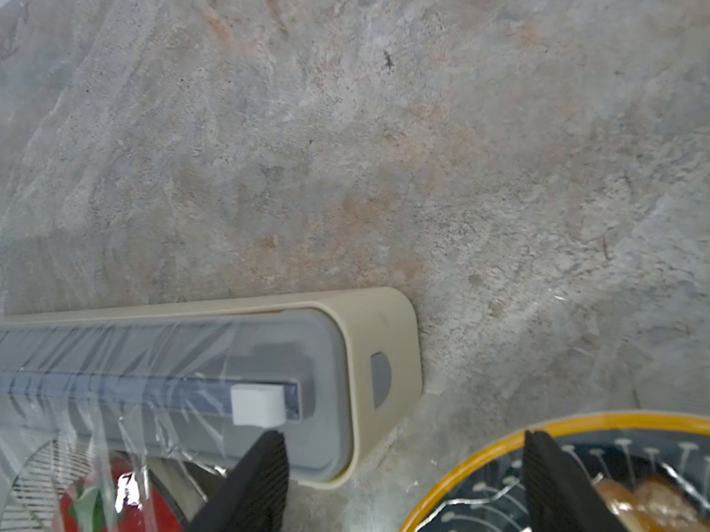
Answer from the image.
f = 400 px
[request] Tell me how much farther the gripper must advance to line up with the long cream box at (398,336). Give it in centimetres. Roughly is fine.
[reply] approximately 6 centimetres
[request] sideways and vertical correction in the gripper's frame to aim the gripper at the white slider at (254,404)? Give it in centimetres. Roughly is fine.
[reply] left by 5 centimetres, down by 2 centimetres
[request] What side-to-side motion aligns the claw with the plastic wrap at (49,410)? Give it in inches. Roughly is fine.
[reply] left by 6 inches
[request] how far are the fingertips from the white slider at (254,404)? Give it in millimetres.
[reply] approximately 65 millimetres
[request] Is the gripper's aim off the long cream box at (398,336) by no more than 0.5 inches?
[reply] no
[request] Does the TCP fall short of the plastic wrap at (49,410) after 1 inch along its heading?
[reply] yes
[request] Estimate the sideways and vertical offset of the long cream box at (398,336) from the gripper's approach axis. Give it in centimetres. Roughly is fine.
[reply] left by 1 centimetre, then down by 2 centimetres
